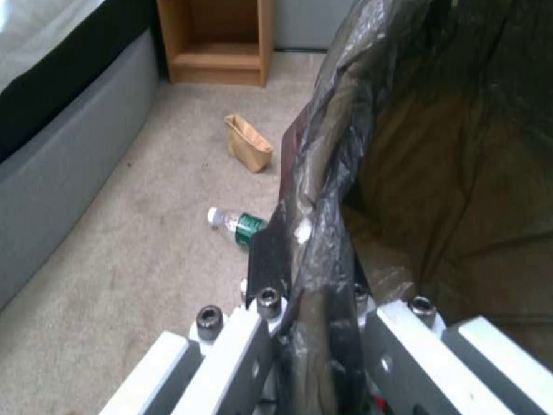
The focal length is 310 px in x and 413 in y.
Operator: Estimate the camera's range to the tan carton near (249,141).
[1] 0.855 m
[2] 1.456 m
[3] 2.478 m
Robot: [1] 0.855 m
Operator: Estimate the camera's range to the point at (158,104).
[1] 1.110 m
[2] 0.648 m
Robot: [1] 1.110 m
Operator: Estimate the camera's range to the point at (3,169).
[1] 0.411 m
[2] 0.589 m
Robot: [2] 0.589 m
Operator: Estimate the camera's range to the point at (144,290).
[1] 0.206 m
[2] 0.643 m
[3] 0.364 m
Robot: [2] 0.643 m
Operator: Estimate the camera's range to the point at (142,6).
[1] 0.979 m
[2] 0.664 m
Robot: [1] 0.979 m
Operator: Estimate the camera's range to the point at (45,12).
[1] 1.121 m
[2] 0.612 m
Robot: [2] 0.612 m
